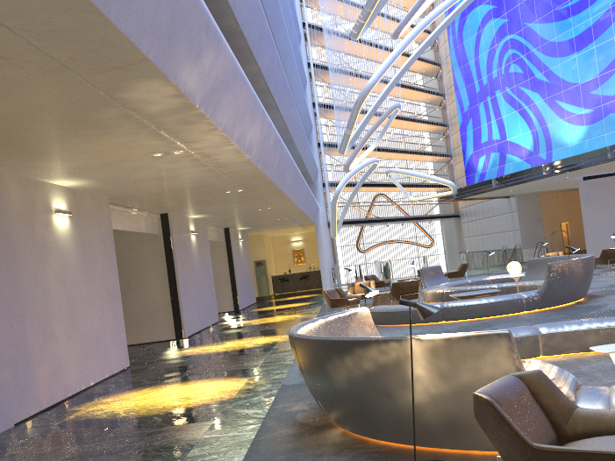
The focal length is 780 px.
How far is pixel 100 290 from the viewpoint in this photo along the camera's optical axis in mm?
14664

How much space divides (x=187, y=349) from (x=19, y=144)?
31.1ft

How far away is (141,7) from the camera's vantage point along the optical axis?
5915 mm

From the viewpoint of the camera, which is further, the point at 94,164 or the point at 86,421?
the point at 94,164

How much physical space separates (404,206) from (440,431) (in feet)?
172

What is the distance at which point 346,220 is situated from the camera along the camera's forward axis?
169 feet

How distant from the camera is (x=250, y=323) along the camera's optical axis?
23644mm

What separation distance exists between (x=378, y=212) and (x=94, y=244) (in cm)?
4122

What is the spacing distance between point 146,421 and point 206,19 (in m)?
4.78

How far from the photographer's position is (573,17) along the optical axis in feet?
113

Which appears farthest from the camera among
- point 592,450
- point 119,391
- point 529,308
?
point 529,308

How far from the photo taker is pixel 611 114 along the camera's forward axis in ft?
107

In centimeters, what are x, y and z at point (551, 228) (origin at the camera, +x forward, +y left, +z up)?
(5150, -1644, 16)

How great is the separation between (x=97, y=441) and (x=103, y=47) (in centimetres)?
457

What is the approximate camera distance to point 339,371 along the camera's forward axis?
6.58 m

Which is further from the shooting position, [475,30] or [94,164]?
[475,30]

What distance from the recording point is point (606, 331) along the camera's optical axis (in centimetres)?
965

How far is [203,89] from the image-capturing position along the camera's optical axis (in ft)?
27.9

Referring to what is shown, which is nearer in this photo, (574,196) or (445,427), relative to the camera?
(445,427)

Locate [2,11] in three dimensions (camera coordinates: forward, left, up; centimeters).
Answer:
(505, 190, 137)

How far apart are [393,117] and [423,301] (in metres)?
14.7

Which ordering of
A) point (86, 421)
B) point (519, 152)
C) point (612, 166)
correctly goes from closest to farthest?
1. point (86, 421)
2. point (612, 166)
3. point (519, 152)

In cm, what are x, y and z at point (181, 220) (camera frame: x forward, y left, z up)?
(2265, 361, 28)
